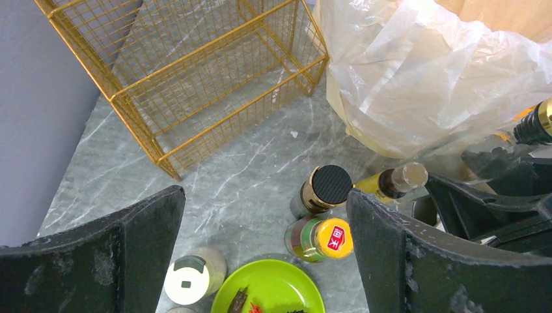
**Suppose the picture is rotated 270 degrees counterclockwise. Is the small bottle located at <392, 182> then in the top or bottom half?**
bottom

**If you crop this photo a little at a time from the bottom edge, which of the cap located at <334, 238> or the small bottle located at <392, 182> gets cut off first?**
the cap

